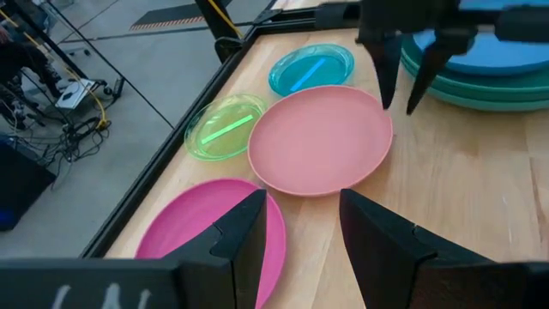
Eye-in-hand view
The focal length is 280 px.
Prompt: Say whether the arm needs to shift left or right to align with the pink plate at pixel x=321, y=138. Use a full sentence.
Response: Horizontally, the pink plate at pixel x=321, y=138 is offset from the gripper to the right.

Prompt: Relative to the hand, does the teal plate at pixel x=525, y=87 fall on the left or right? Use a full sentence.
Response: The teal plate at pixel x=525, y=87 is positioned to the gripper's right.

Prompt: Suppose you drive the end effector forward by 100 millimeters. Would you still come up short of the pink plate at pixel x=321, y=138?
Response: yep

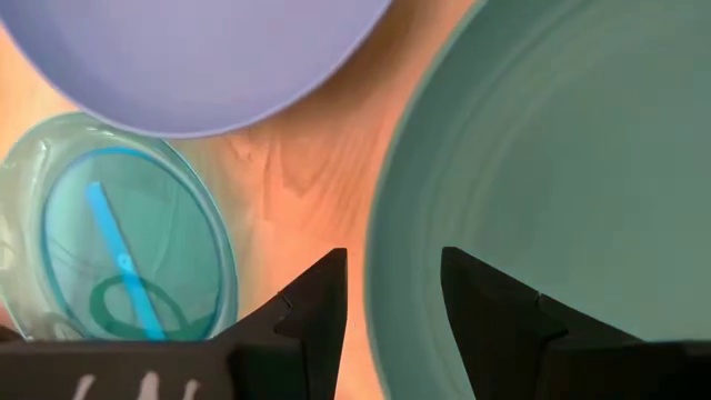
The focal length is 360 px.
Prompt: Say whether the arm needs to shift left or right to align with the teal plate at pixel x=549, y=160. Use a full sentence.
Response: Horizontally, the teal plate at pixel x=549, y=160 is offset from the gripper to the right.

Prompt: Suppose you drive the end effector forward by 80 millimeters. Would you still come up short of the teal plate at pixel x=549, y=160?
Response: nope

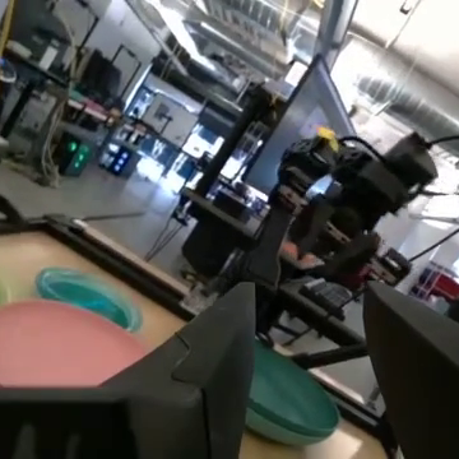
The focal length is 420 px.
Prompt: Say whether the arm needs to shift left or right to align with the pink plate at pixel x=49, y=344. Use a full sentence.
Response: Horizontally, the pink plate at pixel x=49, y=344 is offset from the gripper to the left.

Prompt: Suppose you drive the end effector forward by 100 millimeters. Would you still come up short of the pink plate at pixel x=49, y=344?
Response: yep

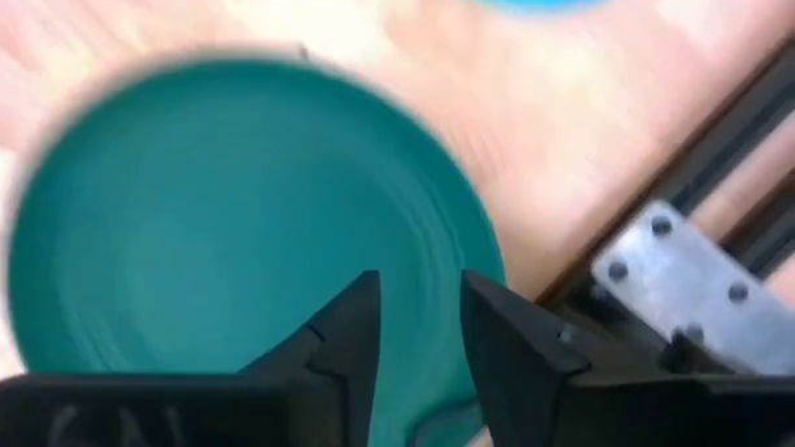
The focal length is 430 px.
Prompt: Say whether the arm needs to shift left or right to align with the teal plate at pixel x=239, y=184. Use a full sentence.
Response: Horizontally, the teal plate at pixel x=239, y=184 is offset from the gripper to the left.

Prompt: Suppose you drive the end effector forward by 260 millimeters. Would you still come up short of the teal plate at pixel x=239, y=184?
Response: nope

